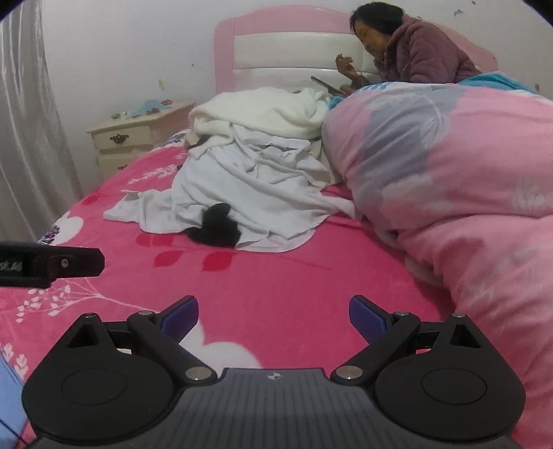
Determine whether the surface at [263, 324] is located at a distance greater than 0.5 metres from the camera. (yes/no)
No.
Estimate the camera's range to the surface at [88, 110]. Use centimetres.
108.0 centimetres, roughly.
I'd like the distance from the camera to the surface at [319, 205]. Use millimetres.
About 354 millimetres.
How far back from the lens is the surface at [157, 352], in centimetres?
Around 6.2 centimetres.
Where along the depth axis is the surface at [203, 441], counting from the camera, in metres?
That's 0.034 metres.
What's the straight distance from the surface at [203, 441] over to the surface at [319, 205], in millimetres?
Straight line: 338 millimetres.
